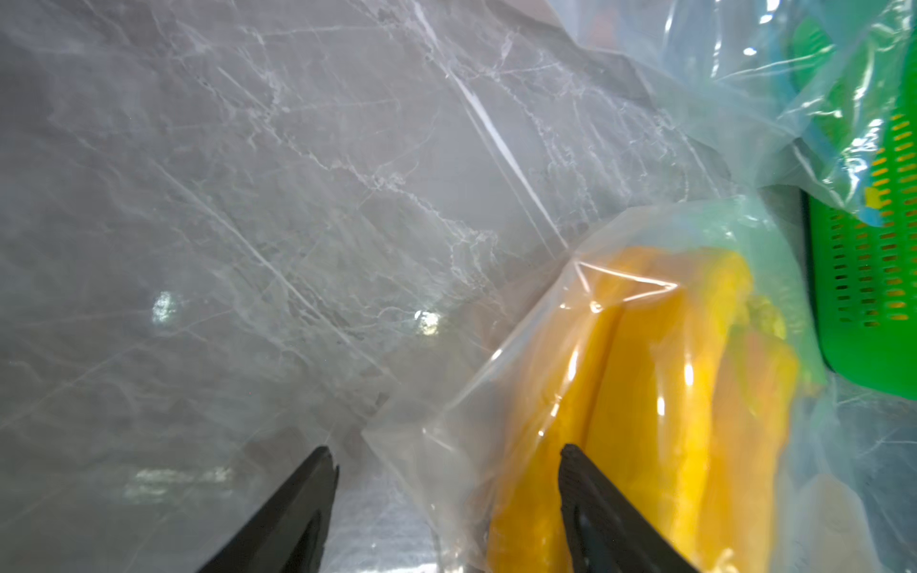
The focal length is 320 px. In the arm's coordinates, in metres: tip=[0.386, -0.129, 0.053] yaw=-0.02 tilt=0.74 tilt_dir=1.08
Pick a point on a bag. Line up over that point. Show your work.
Bag: at (421, 436)
Going straight down, the gripper lands at: (413, 430)
Gap right in the picture ≈ 0.003 m
Gap up in the picture ≈ -0.003 m
Picture right, in the arm's axes = (cos(yaw), sin(yaw)) = (cos(-0.02), sin(-0.02)) = (1.000, -0.020)
Picture up, in the arm's axes = (-sin(yaw), cos(yaw)) = (0.020, 1.000)
Move = gap right * picture right + gap up * picture up = 0.003 * (1.000, -0.020) + (-0.003) * (0.020, 1.000) = (0.003, -0.003) m
Goal = tip + move = (0.386, -0.129) + (0.003, -0.003) = (0.389, -0.132) m
Distance to move = sqrt(0.003^2 + (-0.003)^2) = 0.004 m
Lined up already (within 0.02 m)? 0.004 < 0.02, so yes
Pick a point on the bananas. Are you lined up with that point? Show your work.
Bananas: at (645, 397)
Going straight down, the gripper lands at: (413, 430)
Gap right in the picture ≈ 0.068 m
Gap up in the picture ≈ 0.014 m
Picture right, in the arm's axes = (cos(yaw), sin(yaw)) = (cos(-0.02), sin(-0.02)) = (1.000, -0.020)
Picture up, in the arm's axes = (-sin(yaw), cos(yaw)) = (0.020, 1.000)
Move = gap right * picture right + gap up * picture up = 0.068 * (1.000, -0.020) + 0.014 * (0.020, 1.000) = (0.068, 0.013) m
Goal = tip + move = (0.386, -0.129) + (0.068, 0.013) = (0.454, -0.116) m
Distance to move = sqrt(0.068^2 + 0.013^2) = 0.069 m
Lined up (within 0.02 m)? 0.069 >= 0.02, so no
